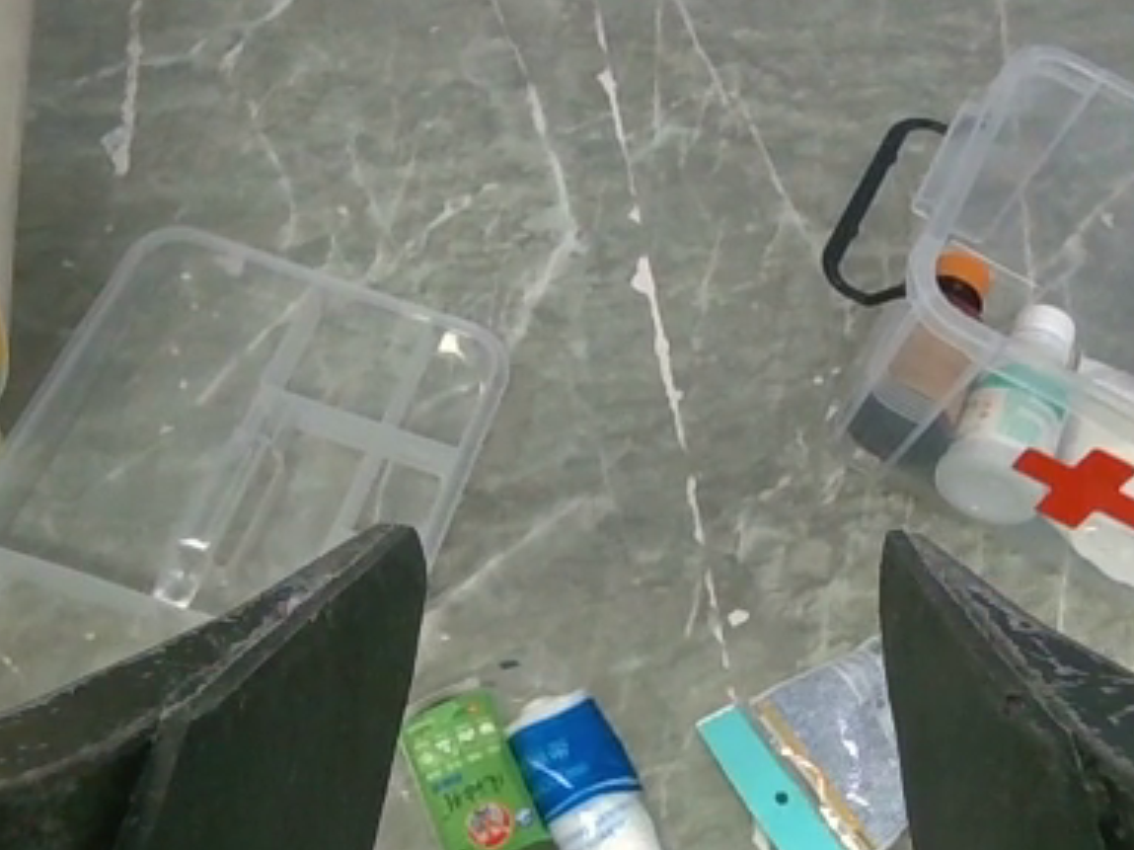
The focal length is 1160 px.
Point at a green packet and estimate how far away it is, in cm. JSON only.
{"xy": [457, 753], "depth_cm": 39.5}
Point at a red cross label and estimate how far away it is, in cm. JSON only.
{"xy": [1091, 487], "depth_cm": 45.0}
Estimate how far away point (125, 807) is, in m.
0.07
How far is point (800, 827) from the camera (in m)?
0.42
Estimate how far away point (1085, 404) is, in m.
0.41
